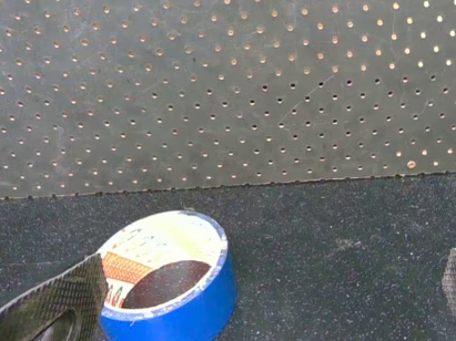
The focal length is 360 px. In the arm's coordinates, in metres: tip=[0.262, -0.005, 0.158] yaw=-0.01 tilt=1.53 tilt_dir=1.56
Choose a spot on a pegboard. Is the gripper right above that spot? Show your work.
Pegboard: pixel (142, 69)
Going straight down, the gripper lands: below the image
Error right in the image ≈ -0.125 m
Error up in the image ≈ 0.245 m
Image right, in the arm's axes = (cos(yaw), sin(yaw)) = (cos(-0.01), sin(-0.01)) = (1.000, -0.010)
Image up, in the arm's axes = (-sin(yaw), cos(yaw)) = (0.010, 1.000)
Move = error right × image right + error up × image up = -0.125 × (1.000, -0.010) + 0.245 × (0.010, 1.000) = (-0.123, 0.246) m
New position = tip + move = (0.262, -0.005) + (-0.123, 0.246) = (0.139, 0.241) m
Distance to move = √((-0.123)² + 0.246²) = 0.275 m
Lined up (within 0.02 m)? 0.275 ≥ 0.02, so no
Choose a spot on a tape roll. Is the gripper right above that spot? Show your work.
Tape roll: pixel (152, 278)
Going straight down, the gripper lands: below the image
Error right in the image ≈ -0.104 m
Error up in the image ≈ 0.114 m
Image right, in the arm's axes = (cos(yaw), sin(yaw)) = (cos(-0.01), sin(-0.01)) = (1.000, -0.010)
Image up, in the arm's axes = (-sin(yaw), cos(yaw)) = (0.010, 1.000)
Move = error right × image right + error up × image up = -0.104 × (1.000, -0.010) + 0.114 × (0.010, 1.000) = (-0.103, 0.115) m
New position = tip + move = (0.262, -0.005) + (-0.103, 0.115) = (0.159, 0.110) m
Distance to move = √((-0.103)² + 0.115²) = 0.154 m
Lined up (within 0.02 m)? 0.154 ≥ 0.02, so no
